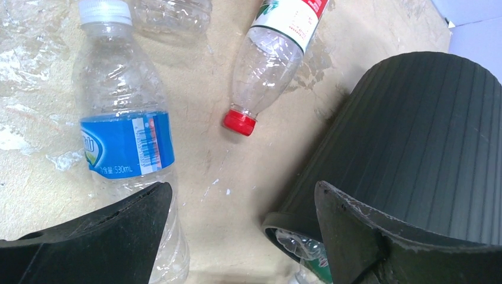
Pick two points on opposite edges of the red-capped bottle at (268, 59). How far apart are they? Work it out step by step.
Physical span ≈ 6.4 cm
Endpoints: (239, 47), (296, 72)
Apparent span = sqrt((296 - 239)^2 + (72 - 47)^2) = 62 px
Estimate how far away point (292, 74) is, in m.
0.27
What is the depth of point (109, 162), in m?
0.17
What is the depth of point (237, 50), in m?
0.28
